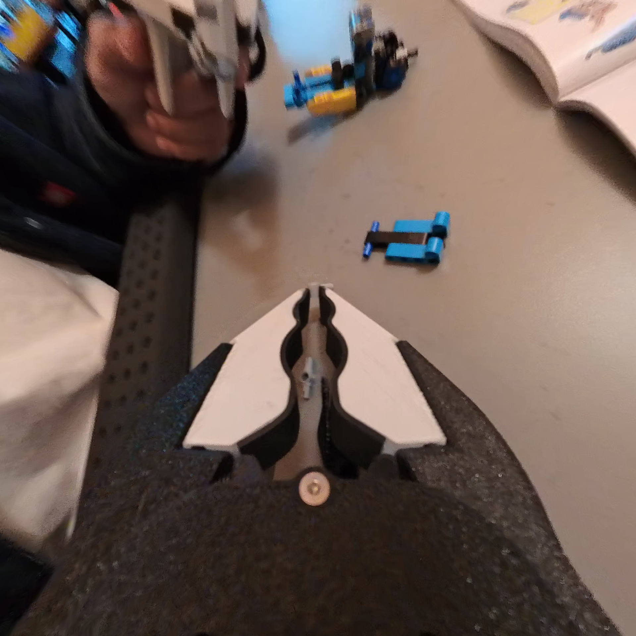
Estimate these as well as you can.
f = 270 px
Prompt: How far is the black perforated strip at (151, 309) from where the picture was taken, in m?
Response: ~0.229 m

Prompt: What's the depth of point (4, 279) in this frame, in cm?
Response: ~23.1 cm

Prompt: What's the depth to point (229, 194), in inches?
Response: ~10.4 in

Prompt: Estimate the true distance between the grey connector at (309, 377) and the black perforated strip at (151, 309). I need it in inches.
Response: ~6.3 in

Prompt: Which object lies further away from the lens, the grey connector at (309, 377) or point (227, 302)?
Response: point (227, 302)

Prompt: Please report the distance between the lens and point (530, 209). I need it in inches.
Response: ~5.4 in

